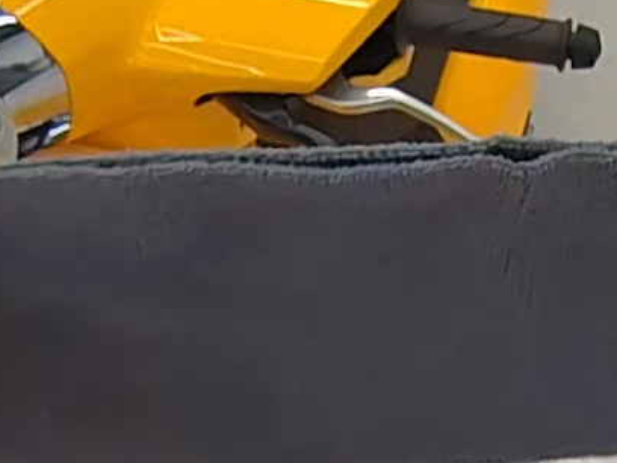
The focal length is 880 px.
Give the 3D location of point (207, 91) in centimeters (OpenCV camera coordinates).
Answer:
(-6.2, -9.2, 59.6)

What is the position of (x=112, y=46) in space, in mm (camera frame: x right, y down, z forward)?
(-115, -114, 569)

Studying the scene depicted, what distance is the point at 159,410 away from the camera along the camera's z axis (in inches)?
13.40

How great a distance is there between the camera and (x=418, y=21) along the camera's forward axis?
57.5cm

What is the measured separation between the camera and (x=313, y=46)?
1.898 feet

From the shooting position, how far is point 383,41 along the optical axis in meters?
0.580

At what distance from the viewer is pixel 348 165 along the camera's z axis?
0.755ft

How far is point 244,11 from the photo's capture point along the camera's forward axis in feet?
1.883

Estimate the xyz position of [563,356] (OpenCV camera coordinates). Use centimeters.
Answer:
(9.3, 4.6, 31.5)

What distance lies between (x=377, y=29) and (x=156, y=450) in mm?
318

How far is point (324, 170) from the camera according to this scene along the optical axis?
0.231 meters

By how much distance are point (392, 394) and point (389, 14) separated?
0.310m

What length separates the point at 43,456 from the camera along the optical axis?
13.81 inches

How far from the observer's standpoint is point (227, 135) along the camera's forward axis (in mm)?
624

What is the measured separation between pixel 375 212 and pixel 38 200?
8.9cm

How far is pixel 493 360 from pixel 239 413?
0.095 metres

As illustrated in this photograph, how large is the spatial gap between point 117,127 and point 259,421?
340mm
